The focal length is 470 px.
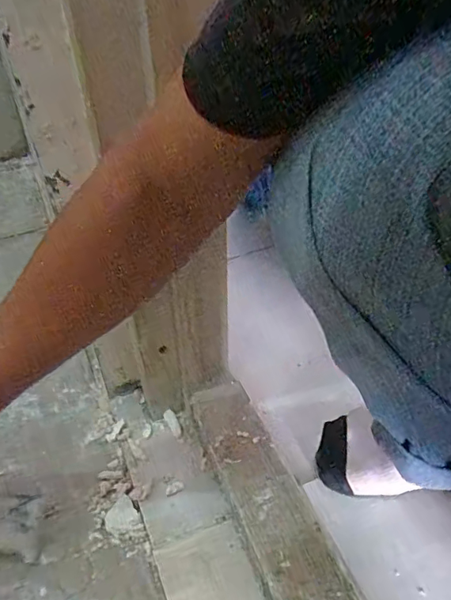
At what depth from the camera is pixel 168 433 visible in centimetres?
53.4

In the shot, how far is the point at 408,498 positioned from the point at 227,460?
18.9 cm

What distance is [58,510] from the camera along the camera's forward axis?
1.540ft

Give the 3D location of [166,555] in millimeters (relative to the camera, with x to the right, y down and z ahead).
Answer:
(-58, 249, 431)

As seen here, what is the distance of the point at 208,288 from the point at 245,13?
11.08 inches

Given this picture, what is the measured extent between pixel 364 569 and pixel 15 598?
0.330m

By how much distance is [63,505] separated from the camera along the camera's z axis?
1.556 feet

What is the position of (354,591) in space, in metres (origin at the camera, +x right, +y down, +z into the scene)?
(0.104, 0.239, 0.371)

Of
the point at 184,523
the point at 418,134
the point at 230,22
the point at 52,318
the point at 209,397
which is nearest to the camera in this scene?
the point at 230,22

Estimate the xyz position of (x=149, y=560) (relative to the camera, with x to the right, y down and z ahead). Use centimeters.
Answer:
(-7.5, 25.7, 43.6)

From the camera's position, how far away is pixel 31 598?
410mm

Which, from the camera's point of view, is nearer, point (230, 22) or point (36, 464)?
point (230, 22)

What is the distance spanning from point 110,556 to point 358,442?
0.281 m

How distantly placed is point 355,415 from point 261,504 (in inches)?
6.50

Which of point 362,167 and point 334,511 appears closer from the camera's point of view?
point 362,167

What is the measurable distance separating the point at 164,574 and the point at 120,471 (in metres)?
0.126

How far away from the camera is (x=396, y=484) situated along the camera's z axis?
0.466 meters

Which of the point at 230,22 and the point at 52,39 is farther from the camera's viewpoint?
the point at 52,39

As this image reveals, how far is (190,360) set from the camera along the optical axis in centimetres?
50.4

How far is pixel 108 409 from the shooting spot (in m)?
0.574

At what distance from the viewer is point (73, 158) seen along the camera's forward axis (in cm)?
37.6

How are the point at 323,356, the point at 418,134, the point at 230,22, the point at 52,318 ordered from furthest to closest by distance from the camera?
the point at 323,356
the point at 52,318
the point at 418,134
the point at 230,22

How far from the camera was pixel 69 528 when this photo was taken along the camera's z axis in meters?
0.457
